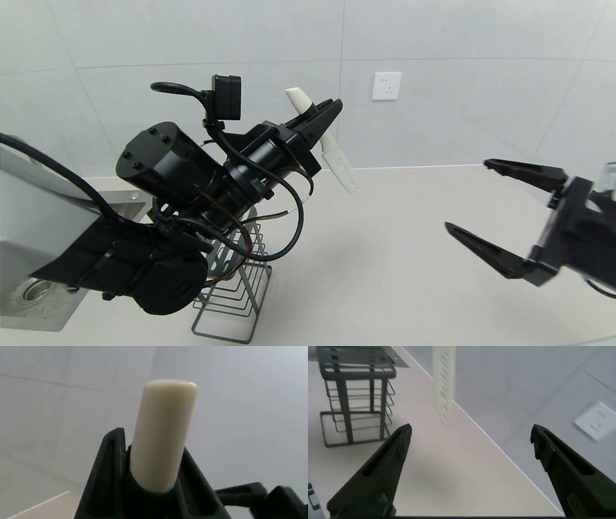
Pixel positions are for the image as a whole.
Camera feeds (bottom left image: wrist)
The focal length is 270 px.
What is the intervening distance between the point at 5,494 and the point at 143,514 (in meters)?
0.732

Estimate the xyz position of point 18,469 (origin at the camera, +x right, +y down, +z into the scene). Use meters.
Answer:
(-0.384, 0.104, 0.707)

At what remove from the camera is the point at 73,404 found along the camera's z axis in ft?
2.948

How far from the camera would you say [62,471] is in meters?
0.939

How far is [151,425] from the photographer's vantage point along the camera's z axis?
0.071 m

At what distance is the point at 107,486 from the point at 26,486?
78.8 cm

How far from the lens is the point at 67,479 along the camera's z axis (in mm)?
993

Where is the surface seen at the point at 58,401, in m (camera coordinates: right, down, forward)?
(-0.301, -0.098, 0.815)

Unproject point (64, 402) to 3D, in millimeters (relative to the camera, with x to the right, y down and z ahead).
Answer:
(-293, -99, 846)

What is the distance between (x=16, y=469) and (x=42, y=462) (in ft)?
0.384

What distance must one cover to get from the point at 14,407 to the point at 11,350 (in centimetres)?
13.7

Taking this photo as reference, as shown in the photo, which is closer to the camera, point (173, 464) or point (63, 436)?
point (173, 464)

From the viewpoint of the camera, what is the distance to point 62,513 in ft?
2.729

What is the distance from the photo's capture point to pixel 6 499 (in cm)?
68.6

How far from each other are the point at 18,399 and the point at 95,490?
65.9 centimetres

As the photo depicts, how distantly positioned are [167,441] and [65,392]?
831 mm

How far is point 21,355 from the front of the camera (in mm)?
617

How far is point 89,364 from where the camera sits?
3.047 ft

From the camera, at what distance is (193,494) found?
0.086 meters
